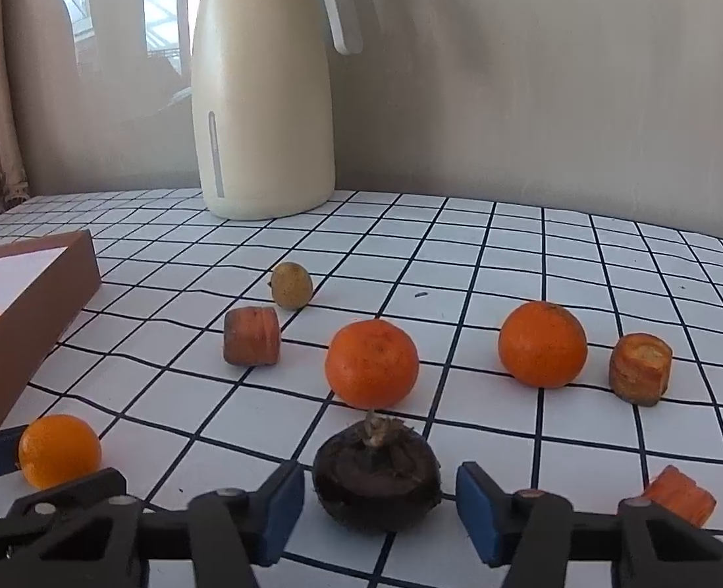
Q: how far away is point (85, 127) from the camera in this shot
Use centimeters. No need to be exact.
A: 66 cm.
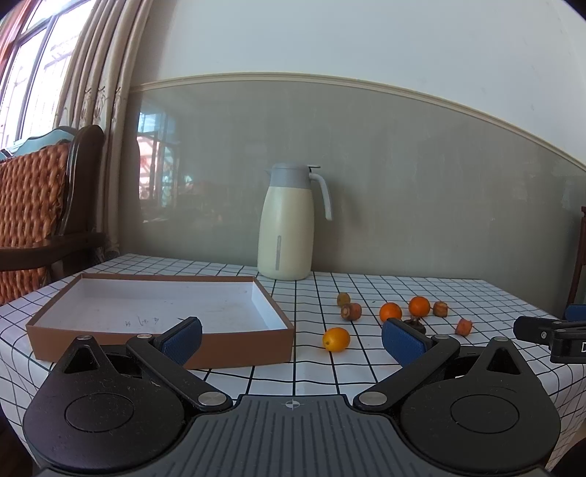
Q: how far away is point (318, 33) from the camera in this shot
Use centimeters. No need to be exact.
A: 69 cm.
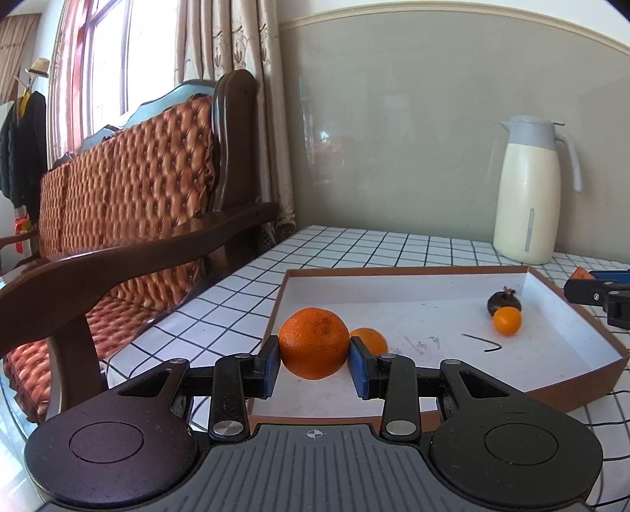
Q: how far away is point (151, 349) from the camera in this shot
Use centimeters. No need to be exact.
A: 29 cm.
